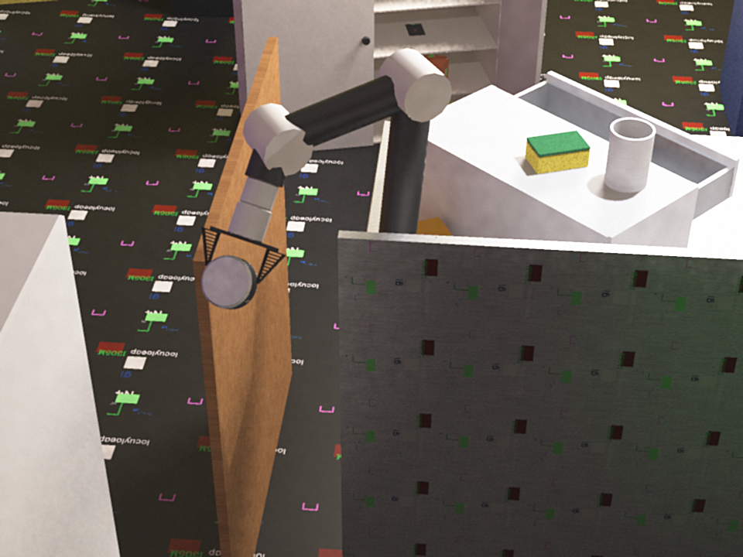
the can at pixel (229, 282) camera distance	2.06 meters.
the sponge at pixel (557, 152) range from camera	2.28 meters.
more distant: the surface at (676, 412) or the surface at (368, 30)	The surface at (368, 30).
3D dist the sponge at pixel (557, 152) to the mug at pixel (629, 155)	0.13 meters.
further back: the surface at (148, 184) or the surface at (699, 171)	The surface at (148, 184).
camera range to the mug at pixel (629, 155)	2.20 meters.
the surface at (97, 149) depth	4.23 meters.
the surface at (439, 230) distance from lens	2.42 meters.
